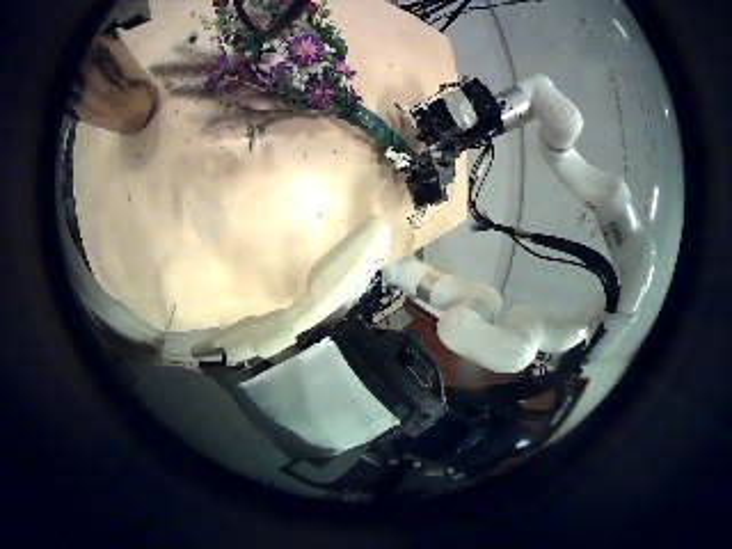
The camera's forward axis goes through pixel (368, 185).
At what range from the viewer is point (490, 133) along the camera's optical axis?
0.859ft

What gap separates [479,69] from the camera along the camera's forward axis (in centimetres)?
81.9

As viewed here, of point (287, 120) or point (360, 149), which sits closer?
point (287, 120)

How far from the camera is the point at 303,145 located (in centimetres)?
28.9

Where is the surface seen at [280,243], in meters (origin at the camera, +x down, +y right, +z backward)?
(0.104, -0.158, -0.279)

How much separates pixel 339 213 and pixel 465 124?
0.280 meters

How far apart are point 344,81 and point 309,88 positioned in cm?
4.4

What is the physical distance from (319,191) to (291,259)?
0.461ft

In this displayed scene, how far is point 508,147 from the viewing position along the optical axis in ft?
2.617

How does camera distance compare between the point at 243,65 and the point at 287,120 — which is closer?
the point at 243,65

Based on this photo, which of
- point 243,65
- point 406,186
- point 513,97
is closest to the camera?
point 243,65

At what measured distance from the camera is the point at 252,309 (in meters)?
0.248

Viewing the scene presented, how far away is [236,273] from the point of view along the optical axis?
0.770 feet

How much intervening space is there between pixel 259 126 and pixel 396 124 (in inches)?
11.80

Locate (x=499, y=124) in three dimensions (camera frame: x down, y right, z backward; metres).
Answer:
(-0.103, 0.223, -0.239)

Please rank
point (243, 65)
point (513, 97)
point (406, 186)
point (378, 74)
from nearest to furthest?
point (243, 65)
point (513, 97)
point (378, 74)
point (406, 186)

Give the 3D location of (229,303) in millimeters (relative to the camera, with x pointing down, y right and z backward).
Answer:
(221, -261, -223)

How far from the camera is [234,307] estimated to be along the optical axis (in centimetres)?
22.7

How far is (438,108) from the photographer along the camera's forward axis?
277mm

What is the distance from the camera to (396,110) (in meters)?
0.404

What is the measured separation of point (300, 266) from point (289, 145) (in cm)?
22.7

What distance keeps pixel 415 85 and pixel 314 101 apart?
36.2 cm

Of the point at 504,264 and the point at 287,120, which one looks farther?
the point at 504,264
